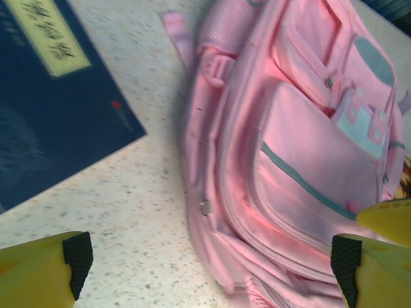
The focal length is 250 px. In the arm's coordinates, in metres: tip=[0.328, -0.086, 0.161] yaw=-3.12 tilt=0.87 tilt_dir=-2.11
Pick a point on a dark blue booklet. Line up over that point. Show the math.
Dark blue booklet: pixel (51, 109)
Going straight down, the gripper lands at: (117, 225)
Offset right in the image ≈ -0.062 m
Offset up in the image ≈ 0.091 m
Image right, in the arm's axes = (cos(yaw), sin(yaw)) = (cos(-3.12), sin(-3.12)) = (-1.000, -0.022)
Image up, in the arm's axes = (-sin(yaw), cos(yaw)) = (0.022, -1.000)
Move = offset right · image right + offset up · image up = -0.062 · (-1.000, -0.022) + 0.091 · (0.022, -1.000) = (0.064, -0.090) m
Target = tip + move = (0.328, -0.086) + (0.064, -0.090) = (0.392, -0.176) m
Distance to move = √(0.064² + (-0.090)²) = 0.110 m
Lined up before moving (within 0.02 m)? 0.110 ≥ 0.02, so no
